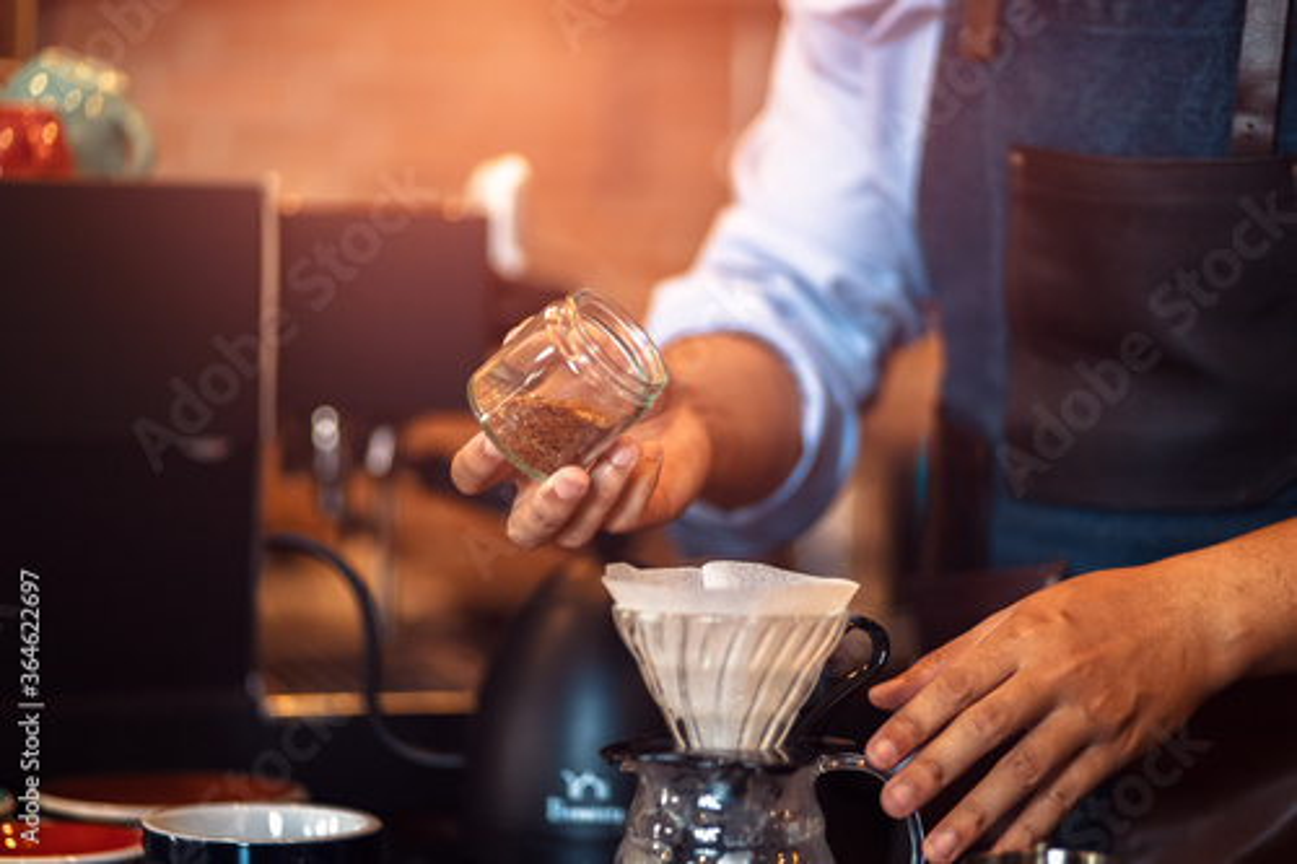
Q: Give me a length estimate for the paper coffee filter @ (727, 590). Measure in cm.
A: About 10.7 cm.
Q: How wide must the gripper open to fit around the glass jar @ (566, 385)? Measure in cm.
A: About 7.5 cm.
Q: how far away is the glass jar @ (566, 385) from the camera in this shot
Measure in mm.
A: It's about 1295 mm away.
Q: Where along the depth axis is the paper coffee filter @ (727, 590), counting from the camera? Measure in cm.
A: Roughly 112.3 cm from the viewpoint.
